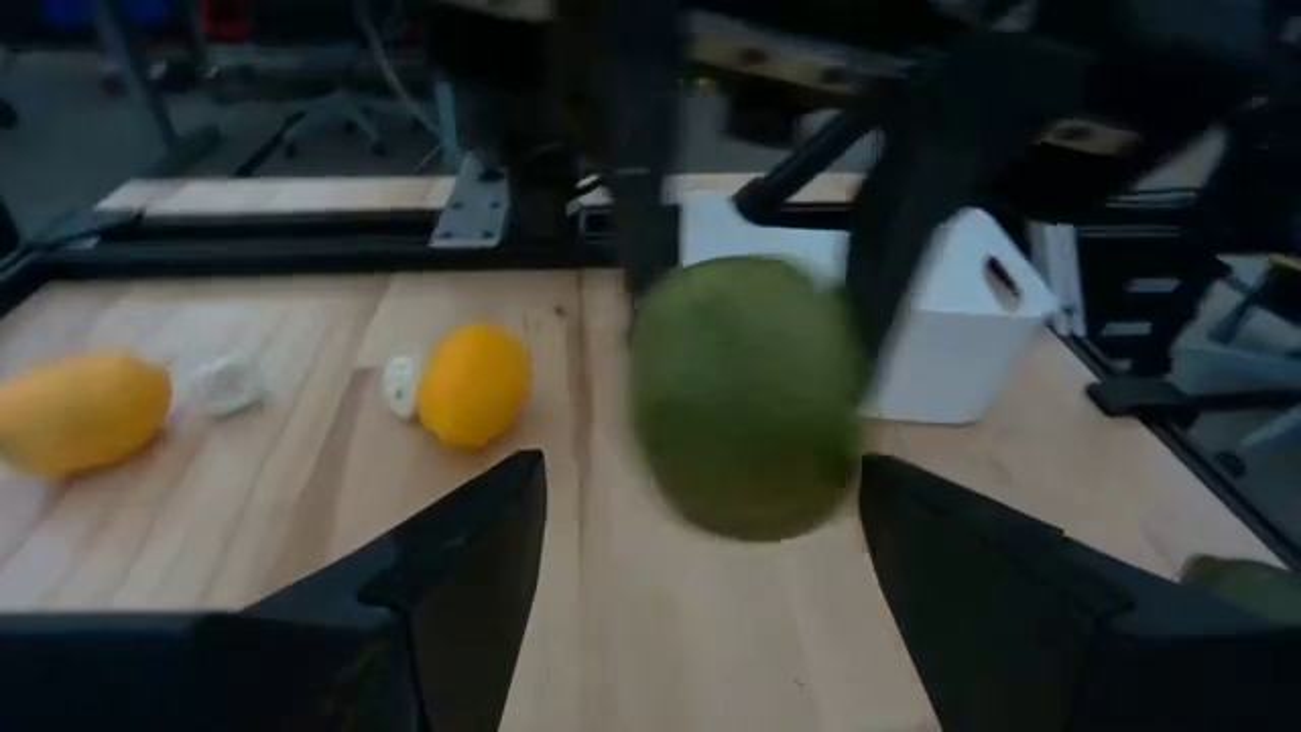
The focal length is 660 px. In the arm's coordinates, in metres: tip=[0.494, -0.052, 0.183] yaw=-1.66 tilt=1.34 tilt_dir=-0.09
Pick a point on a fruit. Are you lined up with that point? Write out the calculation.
Fruit: pixel (751, 397)
Where the gripper would land if lowered vertically: (716, 486)
Gap right in the image ≈ 0.004 m
Gap up in the image ≈ -0.003 m
Image right, in the arm's axes = (cos(yaw), sin(yaw)) = (cos(-1.66), sin(-1.66)) = (-0.089, -0.996)
Image up, in the arm's axes = (-sin(yaw), cos(yaw)) = (0.996, -0.089)
Move = gap right * image right + gap up * image up = 0.004 * (-0.089, -0.996) + (-0.003) * (0.996, -0.089) = (-0.003, -0.004) m
Goal = tip + move = (0.494, -0.052) + (-0.003, -0.004) = (0.491, -0.056) m
Distance to move = sqrt((-0.003)^2 + (-0.004)^2) = 0.005 m
Lined up (within 0.02 m)? 0.005 < 0.02, so yes
